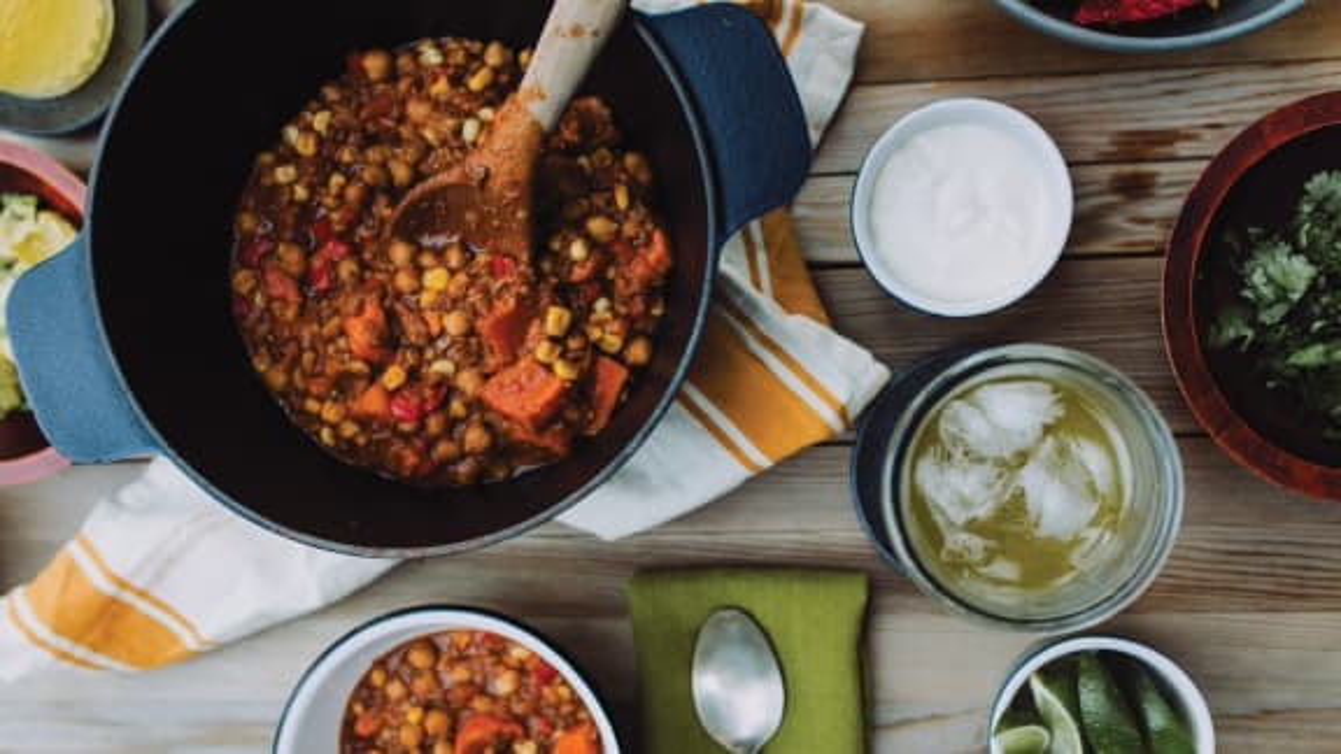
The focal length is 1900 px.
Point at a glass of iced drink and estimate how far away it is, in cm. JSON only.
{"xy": [1032, 487], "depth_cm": 71.8}
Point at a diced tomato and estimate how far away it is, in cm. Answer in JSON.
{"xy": [524, 394], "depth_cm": 69.6}
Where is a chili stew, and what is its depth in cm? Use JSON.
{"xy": [445, 299], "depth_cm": 70.2}
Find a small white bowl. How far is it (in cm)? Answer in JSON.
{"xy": [1002, 126], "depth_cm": 73.2}
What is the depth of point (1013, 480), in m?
0.718
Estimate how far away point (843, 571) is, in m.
0.767
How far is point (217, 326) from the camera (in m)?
0.731
